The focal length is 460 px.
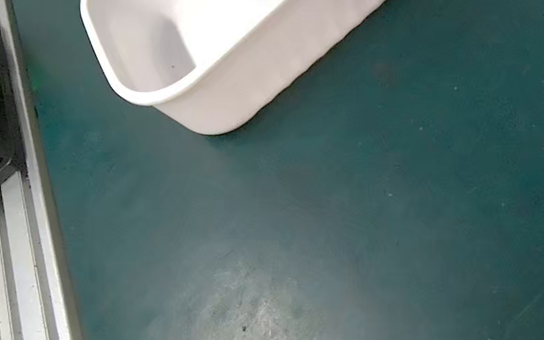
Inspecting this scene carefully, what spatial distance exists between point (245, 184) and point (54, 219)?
17.4cm

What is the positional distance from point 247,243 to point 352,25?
151mm

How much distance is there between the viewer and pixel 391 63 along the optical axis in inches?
11.94

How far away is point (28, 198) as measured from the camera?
41.4 cm

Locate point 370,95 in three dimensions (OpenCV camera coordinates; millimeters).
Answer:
(66, -45, 301)

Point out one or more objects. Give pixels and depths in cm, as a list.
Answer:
- box (305, 37): 29.5 cm

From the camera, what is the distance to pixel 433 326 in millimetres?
222

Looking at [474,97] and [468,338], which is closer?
[468,338]

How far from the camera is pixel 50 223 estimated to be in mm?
387

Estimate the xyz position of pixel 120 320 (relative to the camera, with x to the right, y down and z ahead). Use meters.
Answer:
(-0.101, 0.097, 0.319)

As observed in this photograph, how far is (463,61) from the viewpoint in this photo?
0.918 feet

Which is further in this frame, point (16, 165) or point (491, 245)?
point (16, 165)

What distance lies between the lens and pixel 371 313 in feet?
0.787

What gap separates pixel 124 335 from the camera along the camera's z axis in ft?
1.023

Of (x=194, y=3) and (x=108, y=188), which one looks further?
(x=194, y=3)

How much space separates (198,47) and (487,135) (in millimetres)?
240

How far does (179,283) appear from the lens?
1.012 ft

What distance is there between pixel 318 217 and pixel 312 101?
0.080 metres
